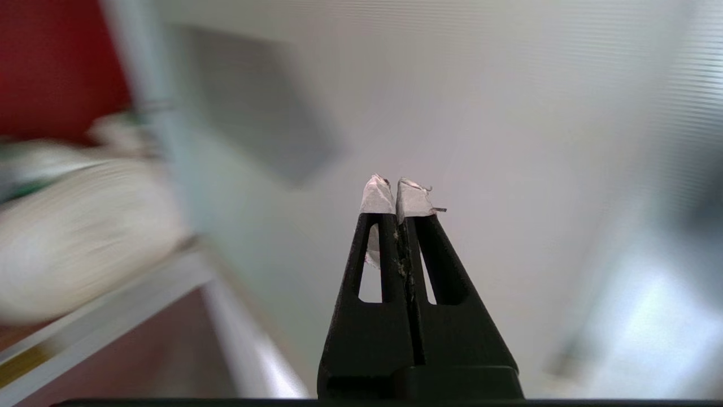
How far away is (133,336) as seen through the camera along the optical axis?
605mm

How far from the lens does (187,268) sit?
63.8 centimetres

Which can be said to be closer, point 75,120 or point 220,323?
point 75,120

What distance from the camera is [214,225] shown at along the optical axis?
560 millimetres

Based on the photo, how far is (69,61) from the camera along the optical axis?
53.2 cm

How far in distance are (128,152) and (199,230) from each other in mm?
159

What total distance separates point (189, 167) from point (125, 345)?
0.322 meters

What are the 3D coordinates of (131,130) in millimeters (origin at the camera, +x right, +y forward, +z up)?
(-370, 578, 121)

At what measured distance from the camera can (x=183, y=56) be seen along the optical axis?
0.424m

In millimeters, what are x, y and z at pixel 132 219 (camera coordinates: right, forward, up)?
(-363, 571, -18)

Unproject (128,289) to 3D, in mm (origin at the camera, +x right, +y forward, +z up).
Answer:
(-371, 573, -126)

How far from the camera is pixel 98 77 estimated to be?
56.5 centimetres

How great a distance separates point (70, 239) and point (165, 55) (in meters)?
0.297

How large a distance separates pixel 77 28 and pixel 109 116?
129 millimetres

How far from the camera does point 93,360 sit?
1.846 feet

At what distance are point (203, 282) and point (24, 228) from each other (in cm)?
27.3

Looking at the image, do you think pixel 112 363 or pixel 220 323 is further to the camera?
pixel 220 323

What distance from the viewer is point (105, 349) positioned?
0.574 metres

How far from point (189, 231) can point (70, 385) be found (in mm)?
278

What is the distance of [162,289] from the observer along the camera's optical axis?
0.614 metres

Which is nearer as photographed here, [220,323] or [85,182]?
[85,182]
